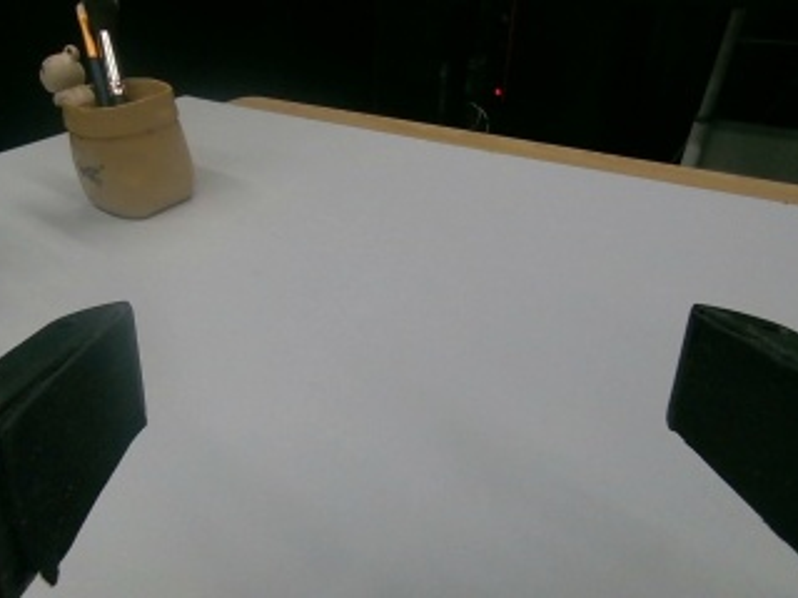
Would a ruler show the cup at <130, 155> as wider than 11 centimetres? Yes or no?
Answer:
No
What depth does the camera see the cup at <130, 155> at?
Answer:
34.9 centimetres
